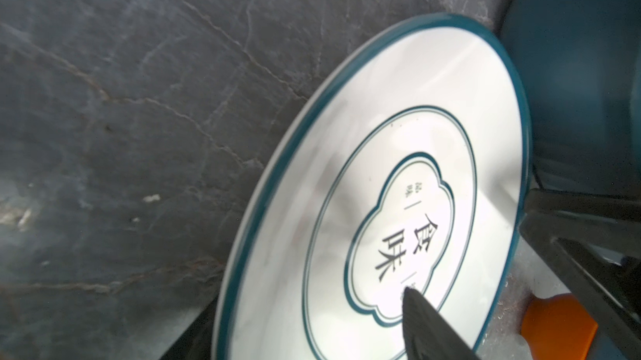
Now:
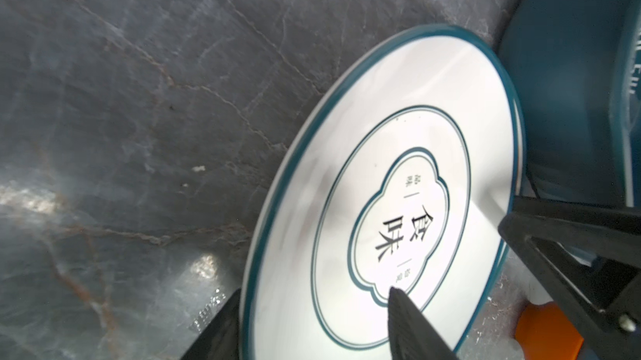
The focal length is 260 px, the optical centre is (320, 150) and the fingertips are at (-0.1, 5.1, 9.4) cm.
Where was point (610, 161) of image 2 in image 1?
[628, 149]
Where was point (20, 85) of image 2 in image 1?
out of view
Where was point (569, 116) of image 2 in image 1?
[580, 105]
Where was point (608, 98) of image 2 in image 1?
[630, 83]
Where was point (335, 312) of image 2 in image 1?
[331, 341]
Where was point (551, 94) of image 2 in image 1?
[559, 82]
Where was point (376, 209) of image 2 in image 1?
[373, 227]
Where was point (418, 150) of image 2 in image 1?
[418, 155]
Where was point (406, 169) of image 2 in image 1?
[406, 178]
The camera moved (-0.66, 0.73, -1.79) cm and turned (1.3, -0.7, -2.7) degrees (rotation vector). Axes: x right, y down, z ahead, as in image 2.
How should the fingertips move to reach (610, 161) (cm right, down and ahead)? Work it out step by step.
Same point in image 1: (628, 149)
Lens distortion: small
With the camera's turn undone = (628, 149) rotated by (-1.3, 0.7, 2.7) degrees = (636, 170)
Parallax in x = 636 − 610 = 26 px
Pixels from centre = 636 − 320 = 316 px
Depth = (focal length × move right − pixels from centre × move ahead) / parallax = (260 × (-0.66) − 316 × (-1.79)) / 26 = (-171.6 − (-565.64)) / 26 = 394.04 / 26 = 15.2 cm
Right of the camera = (x − centre x) × depth / focal length = (610 − 320) × 15.2 / 260 = 17.0 cm
Down from the camera = (y − centre y) × depth / focal length = (161 − 150) × 15.2 / 260 = 0.6 cm
Offset = (right, down, depth) − fingertips = (17.0, 0.6, 15.2) − (-0.1, 5.1, 9.4) = (17.1, -4.5, 5.8) cm
Between the fingers? no
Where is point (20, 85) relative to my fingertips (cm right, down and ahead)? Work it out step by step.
Same point in image 1: out of view, so can't triangulate
Depth ≈ 7.5 cm
Right of the camera = (x − centre x) × depth / focal length = (20 − 320) × 7.5 / 260 = -8.7 cm
Down from the camera = (y − centre y) × depth / focal length = (85 − 150) × 7.5 / 260 = -1.9 cm
Offset = (right, down, depth) − fingertips = (-8.7, -1.9, 7.5) − (-0.1, 5.1, 9.4) = (-8.6, -7.0, -1.9) cm
Between the fingers? no
